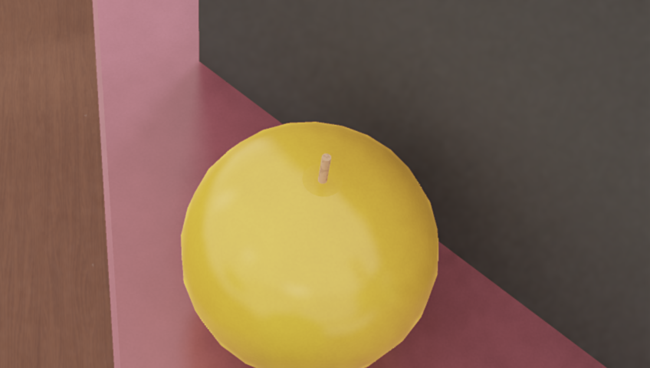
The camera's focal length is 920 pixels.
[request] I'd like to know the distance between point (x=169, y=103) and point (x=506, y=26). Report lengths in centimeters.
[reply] 15.2
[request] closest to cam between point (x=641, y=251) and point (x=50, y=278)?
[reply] point (x=641, y=251)
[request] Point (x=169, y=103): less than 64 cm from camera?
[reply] yes
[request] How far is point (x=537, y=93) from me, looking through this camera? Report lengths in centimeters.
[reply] 25.3
